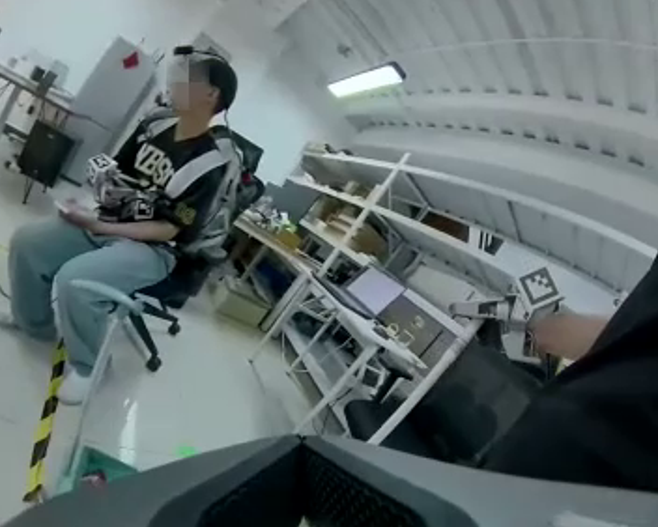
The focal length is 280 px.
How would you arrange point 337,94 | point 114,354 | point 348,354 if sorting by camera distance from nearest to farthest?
point 114,354 → point 348,354 → point 337,94

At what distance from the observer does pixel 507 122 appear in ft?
8.117

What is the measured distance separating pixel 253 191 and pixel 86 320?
104.5 cm

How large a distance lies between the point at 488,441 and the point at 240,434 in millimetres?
1133

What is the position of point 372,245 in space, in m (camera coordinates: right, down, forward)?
(0.405, -0.167, 2.624)

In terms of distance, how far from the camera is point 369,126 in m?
4.440

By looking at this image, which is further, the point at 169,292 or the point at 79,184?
the point at 79,184

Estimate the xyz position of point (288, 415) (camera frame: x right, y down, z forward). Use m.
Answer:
(-0.233, 0.927, 1.549)

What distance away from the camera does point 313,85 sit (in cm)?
374.2

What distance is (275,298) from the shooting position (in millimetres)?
3050

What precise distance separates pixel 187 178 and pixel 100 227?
35.4 cm

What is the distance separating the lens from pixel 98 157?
0.806 metres

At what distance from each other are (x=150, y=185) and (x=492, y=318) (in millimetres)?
1190

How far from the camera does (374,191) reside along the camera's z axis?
100.22 inches

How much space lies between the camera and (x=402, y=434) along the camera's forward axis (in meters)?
1.044

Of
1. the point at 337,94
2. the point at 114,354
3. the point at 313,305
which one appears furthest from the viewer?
the point at 337,94

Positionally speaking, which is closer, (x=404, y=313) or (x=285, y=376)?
(x=404, y=313)

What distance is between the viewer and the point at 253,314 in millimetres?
2352

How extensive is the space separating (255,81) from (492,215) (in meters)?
3.147

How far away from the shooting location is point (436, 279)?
377.4 cm

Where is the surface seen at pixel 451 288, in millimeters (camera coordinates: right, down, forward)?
(1601, 304, 3581)

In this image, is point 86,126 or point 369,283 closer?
point 369,283

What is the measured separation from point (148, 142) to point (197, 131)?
0.677 ft
